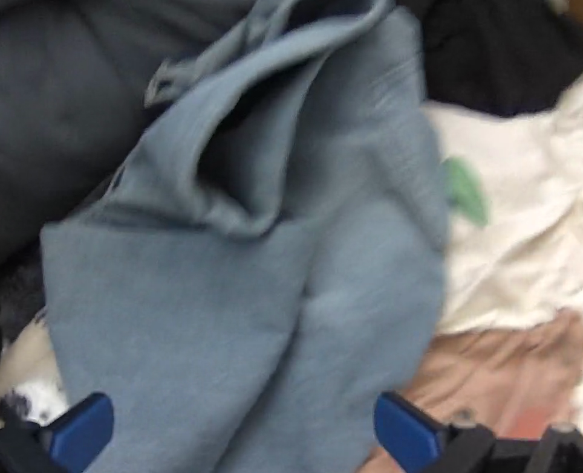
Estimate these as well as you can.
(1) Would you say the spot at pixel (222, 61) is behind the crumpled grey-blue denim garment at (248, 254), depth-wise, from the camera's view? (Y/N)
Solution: Y
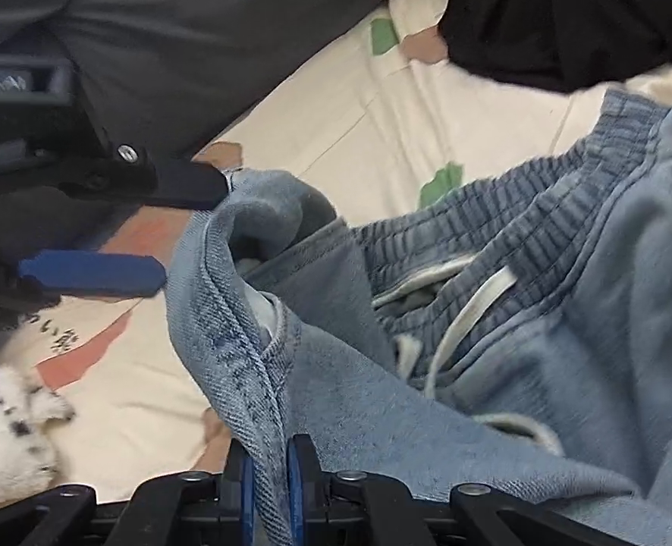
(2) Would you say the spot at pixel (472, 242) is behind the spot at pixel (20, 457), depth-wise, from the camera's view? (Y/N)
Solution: N
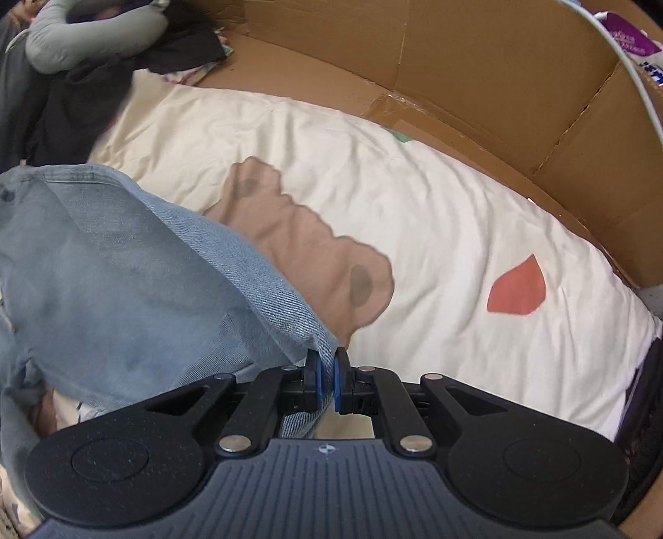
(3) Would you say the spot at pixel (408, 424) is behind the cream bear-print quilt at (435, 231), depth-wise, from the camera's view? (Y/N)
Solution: N
